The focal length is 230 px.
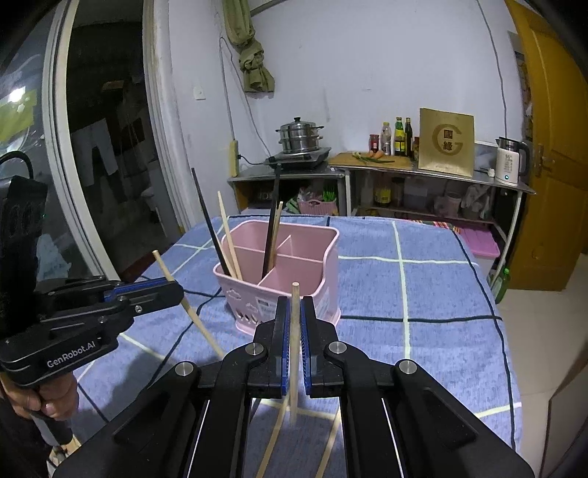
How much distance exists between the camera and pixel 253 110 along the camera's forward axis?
1.457 meters

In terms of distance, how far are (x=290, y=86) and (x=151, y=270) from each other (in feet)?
5.000

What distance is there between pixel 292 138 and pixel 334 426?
4.437 feet

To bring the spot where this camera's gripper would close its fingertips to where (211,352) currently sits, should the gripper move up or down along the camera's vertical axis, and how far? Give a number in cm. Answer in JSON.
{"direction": "down", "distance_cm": 11.8}

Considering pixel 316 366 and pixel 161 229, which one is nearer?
pixel 316 366

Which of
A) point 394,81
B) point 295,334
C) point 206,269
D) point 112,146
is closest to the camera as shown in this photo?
point 295,334

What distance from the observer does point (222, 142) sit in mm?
1255

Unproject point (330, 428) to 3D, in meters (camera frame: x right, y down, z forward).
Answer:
(0.040, 0.194, 0.182)

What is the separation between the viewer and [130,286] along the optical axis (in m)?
0.130

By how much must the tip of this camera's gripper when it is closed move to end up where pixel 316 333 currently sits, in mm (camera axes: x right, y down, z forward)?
(9, -1, -40)

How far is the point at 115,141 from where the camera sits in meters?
1.983

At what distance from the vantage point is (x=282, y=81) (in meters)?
1.336

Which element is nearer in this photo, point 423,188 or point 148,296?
point 148,296

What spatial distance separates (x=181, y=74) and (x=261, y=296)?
1312mm

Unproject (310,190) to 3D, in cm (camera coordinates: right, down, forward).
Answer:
(10.4, -32.9, 128.3)

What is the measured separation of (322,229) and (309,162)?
987 millimetres

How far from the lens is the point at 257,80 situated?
1289 millimetres

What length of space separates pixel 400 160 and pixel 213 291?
45.72 inches

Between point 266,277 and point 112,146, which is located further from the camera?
point 112,146

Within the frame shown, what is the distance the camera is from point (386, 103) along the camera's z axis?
115.9 centimetres

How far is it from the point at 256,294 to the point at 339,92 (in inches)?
59.82

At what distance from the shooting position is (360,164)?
1049mm

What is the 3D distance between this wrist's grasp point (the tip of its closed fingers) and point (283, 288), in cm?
16.5

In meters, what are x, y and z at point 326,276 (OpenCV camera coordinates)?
(0.037, 0.032, 0.241)

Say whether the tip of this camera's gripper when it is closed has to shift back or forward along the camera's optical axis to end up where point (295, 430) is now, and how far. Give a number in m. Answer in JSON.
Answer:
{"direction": "forward", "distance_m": 0.057}

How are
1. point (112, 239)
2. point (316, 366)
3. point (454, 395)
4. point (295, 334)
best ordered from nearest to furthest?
1. point (316, 366)
2. point (295, 334)
3. point (454, 395)
4. point (112, 239)

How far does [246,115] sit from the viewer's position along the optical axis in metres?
1.391
